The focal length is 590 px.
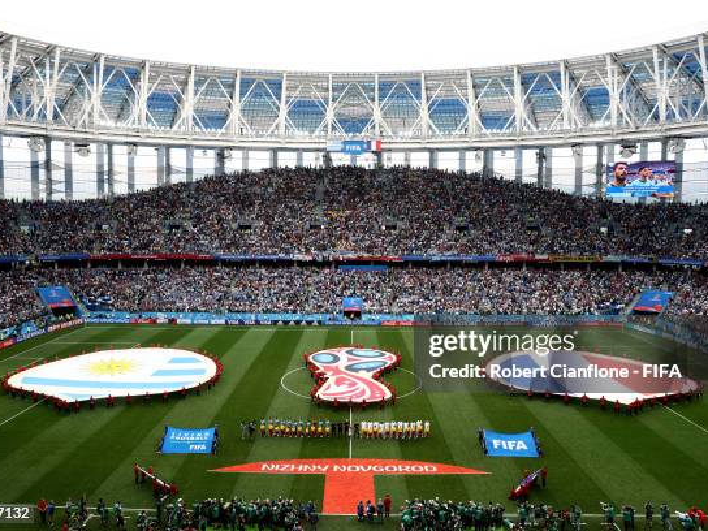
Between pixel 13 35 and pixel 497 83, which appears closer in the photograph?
pixel 13 35

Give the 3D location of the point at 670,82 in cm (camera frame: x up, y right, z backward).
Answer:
(1670, 2892, -5490)

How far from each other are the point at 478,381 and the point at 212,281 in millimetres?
34317

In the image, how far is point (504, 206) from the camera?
70.2 meters

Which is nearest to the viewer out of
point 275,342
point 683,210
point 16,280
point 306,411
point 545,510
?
point 545,510

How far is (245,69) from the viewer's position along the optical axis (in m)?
68.2

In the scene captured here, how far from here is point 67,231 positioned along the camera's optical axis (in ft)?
212

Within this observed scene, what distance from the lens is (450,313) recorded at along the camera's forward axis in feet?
181

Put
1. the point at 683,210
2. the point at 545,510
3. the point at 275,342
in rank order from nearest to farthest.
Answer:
the point at 545,510 < the point at 275,342 < the point at 683,210

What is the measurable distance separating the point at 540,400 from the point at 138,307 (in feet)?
128

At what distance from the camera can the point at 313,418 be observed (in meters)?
29.1

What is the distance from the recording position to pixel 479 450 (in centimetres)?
2560

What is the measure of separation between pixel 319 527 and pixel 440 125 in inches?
2658

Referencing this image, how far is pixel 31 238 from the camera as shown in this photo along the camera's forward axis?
203ft

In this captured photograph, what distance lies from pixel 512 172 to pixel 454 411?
55906 millimetres

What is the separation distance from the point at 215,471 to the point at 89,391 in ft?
43.9

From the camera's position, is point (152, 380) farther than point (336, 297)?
No

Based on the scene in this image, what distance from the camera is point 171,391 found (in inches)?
1269

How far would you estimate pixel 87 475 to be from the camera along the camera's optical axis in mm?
23032

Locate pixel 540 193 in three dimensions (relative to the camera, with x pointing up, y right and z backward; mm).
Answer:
(8724, 22530, -72276)

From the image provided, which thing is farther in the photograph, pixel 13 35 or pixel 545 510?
pixel 13 35

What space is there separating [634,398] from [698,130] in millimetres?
34428

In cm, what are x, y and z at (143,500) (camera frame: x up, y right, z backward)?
(-842, -754, -2118)
